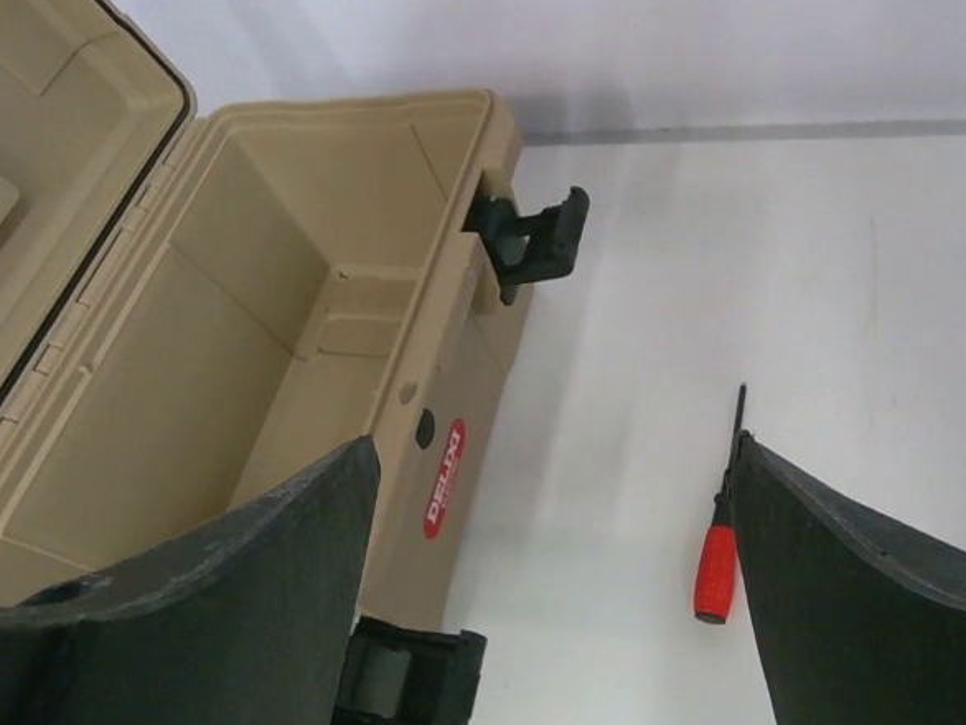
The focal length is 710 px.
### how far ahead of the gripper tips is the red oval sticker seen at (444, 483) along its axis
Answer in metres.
Approx. 0.143 metres

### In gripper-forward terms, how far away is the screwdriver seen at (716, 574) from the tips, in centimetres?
Approx. 9.0 centimetres

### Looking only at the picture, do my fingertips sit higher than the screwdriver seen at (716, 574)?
Yes

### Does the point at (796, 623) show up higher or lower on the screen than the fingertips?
Lower

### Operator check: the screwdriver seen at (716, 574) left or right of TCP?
Right

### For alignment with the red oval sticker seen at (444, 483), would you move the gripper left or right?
Left

